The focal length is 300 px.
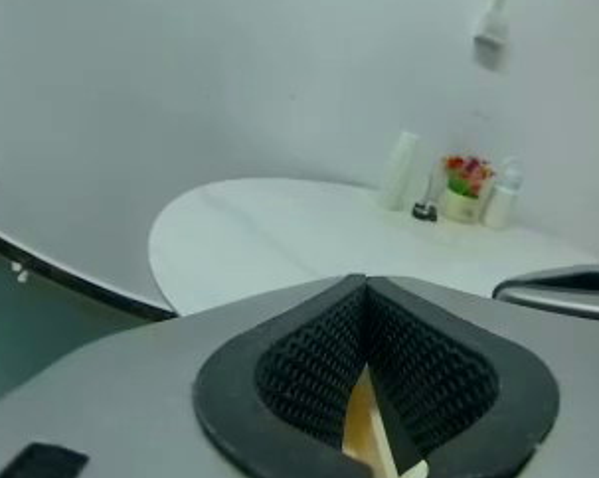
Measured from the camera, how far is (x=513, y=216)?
0.895 meters

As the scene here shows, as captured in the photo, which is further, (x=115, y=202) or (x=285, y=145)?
(x=115, y=202)

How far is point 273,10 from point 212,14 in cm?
17.1

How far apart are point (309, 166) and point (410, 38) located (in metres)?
0.468

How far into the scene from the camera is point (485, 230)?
77.4 cm

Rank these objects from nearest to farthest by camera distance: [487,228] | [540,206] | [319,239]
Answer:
[319,239], [487,228], [540,206]

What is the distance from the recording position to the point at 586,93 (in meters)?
0.650

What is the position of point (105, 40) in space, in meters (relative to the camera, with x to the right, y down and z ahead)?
(-0.600, -0.519, 0.691)

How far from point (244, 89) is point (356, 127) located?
33.2cm

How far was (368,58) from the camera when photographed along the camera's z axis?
675 millimetres

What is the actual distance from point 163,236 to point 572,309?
0.511m

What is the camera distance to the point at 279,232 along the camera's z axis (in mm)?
583

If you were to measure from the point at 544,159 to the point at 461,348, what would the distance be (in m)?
1.084

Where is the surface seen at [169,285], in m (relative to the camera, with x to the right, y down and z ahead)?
(-0.171, 0.066, 0.409)

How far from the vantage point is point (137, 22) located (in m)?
0.662

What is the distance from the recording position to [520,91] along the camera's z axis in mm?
678

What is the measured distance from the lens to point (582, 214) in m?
0.886

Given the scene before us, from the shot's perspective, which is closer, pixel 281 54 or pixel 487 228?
pixel 281 54

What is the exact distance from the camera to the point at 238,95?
0.754 metres

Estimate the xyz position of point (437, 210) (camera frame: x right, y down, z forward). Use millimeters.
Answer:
(395, -67, 811)

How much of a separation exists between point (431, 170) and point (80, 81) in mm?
1113

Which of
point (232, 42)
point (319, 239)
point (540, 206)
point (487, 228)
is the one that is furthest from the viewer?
point (540, 206)

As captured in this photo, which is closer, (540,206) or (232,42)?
(232,42)
